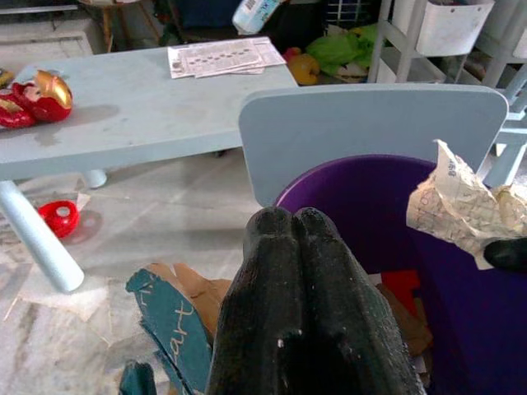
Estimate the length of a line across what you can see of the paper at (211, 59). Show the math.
Actual size ≈ 30.5 cm
Edges: (169, 64), (279, 53)
Size in pixels = √((279 - 169)² + (64 - 53)²) = 111 px
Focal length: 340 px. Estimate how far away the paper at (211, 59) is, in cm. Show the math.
Depth = focal length × actual size / size in pixels = 340 × 30.5 / 111 = 93.4 cm
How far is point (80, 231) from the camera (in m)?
1.092
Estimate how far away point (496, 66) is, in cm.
120.3
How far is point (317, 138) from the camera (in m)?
0.473
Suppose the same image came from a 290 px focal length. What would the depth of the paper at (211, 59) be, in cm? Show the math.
Depth = focal length × actual size / size in pixels = 290 × 30.5 / 111 = 79.7 cm
